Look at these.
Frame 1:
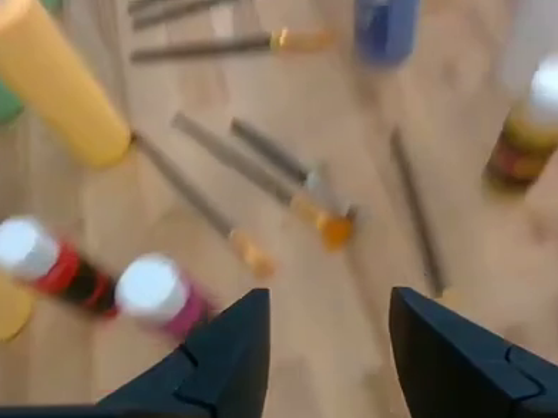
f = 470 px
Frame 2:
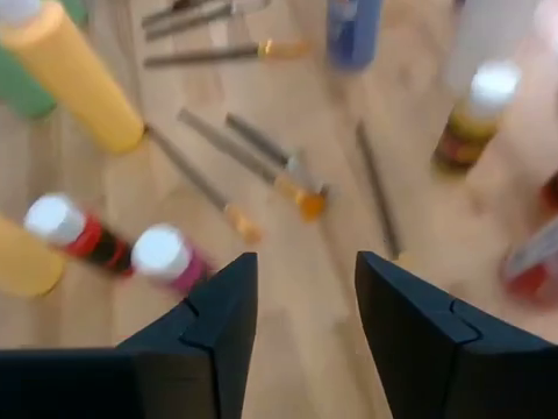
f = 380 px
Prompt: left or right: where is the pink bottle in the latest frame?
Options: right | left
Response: left

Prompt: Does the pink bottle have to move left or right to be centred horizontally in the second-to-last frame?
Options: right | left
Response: right

